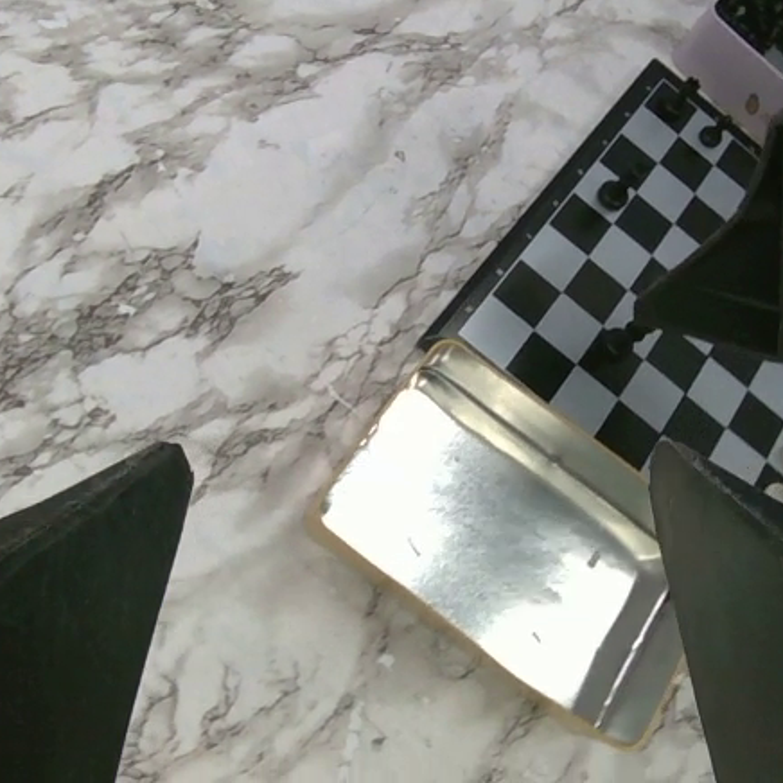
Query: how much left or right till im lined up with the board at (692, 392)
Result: About 15.1 centimeters right, I think.
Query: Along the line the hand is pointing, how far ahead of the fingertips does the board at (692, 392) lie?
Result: 20.3 centimeters in the pointing direction.
